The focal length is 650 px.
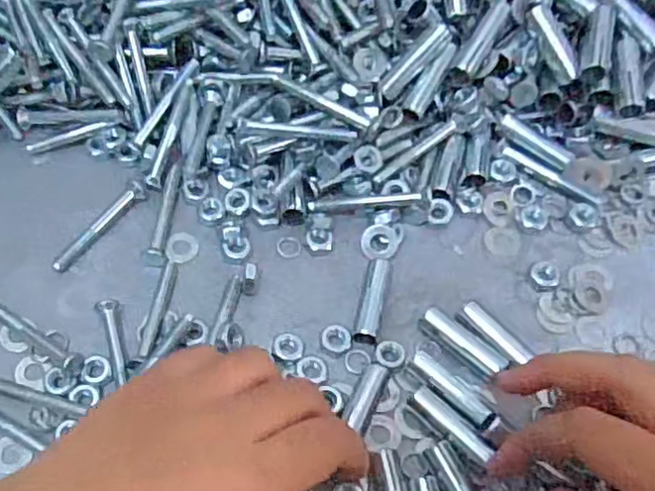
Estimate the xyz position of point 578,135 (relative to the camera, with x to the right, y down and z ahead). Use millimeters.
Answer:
(117, -50, 347)

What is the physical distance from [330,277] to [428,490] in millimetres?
103

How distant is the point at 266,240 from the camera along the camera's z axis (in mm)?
306

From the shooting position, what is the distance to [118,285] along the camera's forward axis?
286mm

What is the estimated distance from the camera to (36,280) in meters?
0.279

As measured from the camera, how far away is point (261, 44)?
13.28 inches

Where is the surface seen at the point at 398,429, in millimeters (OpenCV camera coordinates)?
(28, 76, 264)

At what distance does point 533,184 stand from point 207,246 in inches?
6.35

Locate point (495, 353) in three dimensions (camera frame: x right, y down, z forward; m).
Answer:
(0.068, 0.047, 0.282)

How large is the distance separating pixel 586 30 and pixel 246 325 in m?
0.217

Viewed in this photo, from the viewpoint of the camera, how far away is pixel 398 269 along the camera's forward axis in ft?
1.000

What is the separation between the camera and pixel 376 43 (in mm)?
347

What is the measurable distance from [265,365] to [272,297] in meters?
0.064

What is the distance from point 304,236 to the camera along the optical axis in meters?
0.308

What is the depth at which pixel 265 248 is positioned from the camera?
0.304m

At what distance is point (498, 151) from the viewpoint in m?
0.345
